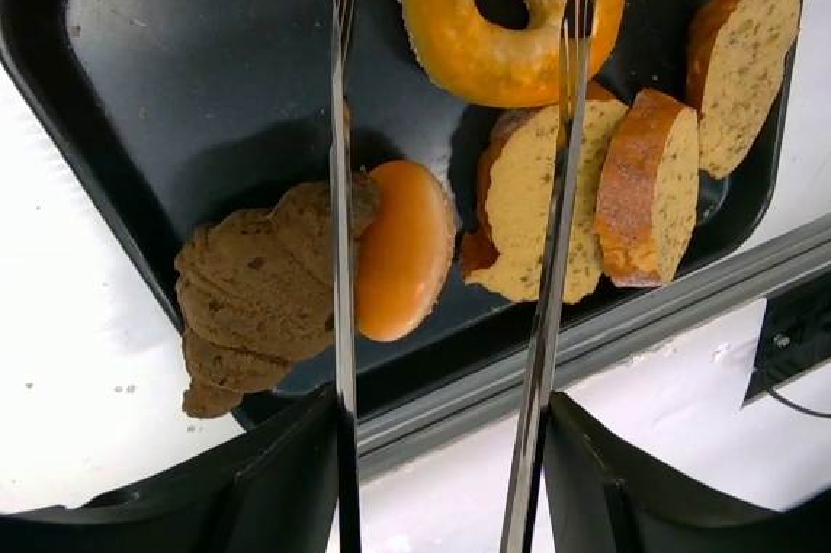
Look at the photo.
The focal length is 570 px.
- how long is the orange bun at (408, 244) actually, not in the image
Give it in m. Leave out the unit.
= 0.078
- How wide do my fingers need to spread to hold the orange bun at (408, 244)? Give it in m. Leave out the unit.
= 0.039
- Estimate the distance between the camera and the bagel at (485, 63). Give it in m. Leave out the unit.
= 0.225
